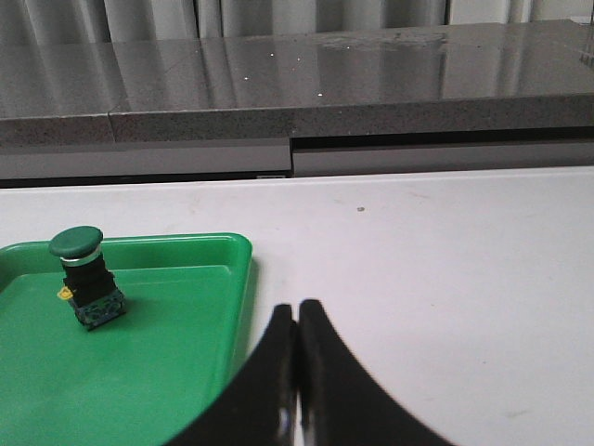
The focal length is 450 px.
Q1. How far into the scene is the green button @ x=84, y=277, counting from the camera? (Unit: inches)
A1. 13.9in

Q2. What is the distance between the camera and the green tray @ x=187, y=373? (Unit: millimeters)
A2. 328mm

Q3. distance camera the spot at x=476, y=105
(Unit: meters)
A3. 0.542m

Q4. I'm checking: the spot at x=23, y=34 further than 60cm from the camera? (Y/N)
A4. Y

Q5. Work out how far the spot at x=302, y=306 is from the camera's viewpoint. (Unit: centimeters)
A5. 10.9cm

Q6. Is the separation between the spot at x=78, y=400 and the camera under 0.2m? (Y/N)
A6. N

